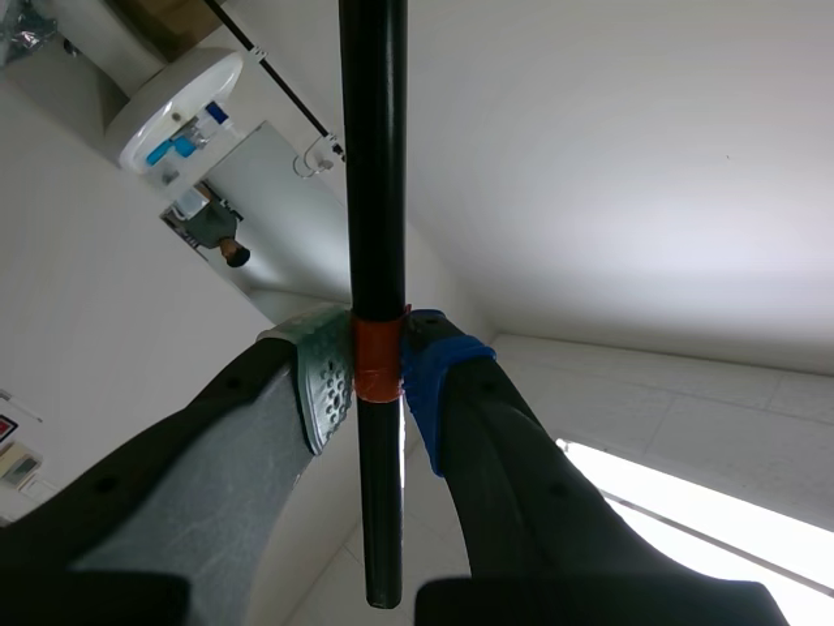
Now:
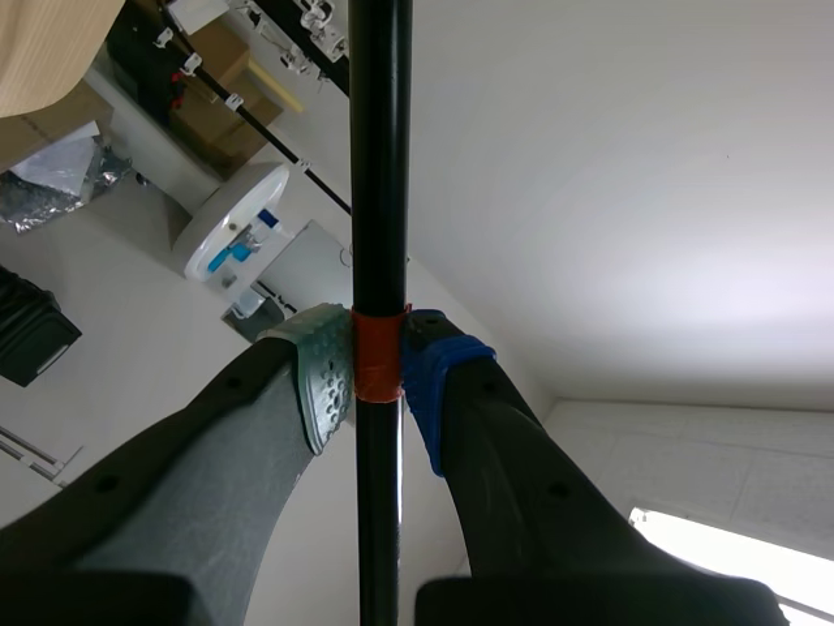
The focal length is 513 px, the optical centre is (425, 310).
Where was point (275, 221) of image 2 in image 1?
[225, 116]
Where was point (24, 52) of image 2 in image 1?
out of view
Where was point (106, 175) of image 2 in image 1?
[25, 35]
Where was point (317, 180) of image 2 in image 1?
[273, 73]
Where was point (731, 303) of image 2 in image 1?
[678, 253]
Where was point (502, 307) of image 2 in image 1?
[456, 235]
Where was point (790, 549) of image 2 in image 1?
[691, 483]
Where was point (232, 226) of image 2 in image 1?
[176, 116]
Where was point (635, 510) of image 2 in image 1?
[559, 441]
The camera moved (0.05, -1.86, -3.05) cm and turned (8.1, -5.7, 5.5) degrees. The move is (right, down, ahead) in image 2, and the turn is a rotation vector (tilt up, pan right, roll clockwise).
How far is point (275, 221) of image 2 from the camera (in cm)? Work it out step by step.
In image 1: (225, 116)
Lens distortion: small
Corrected for the turn = (225, 116) rotated by (-8.1, 5.7, -5.5) degrees = (275, 216)
Parallax in y = 216 - 221 = -5 px, too small to triangulate
Estimated depth: about 217.5 cm
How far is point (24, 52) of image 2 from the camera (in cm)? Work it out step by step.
In image 1: out of view, so can't triangulate
Estimated depth: about 31.2 cm
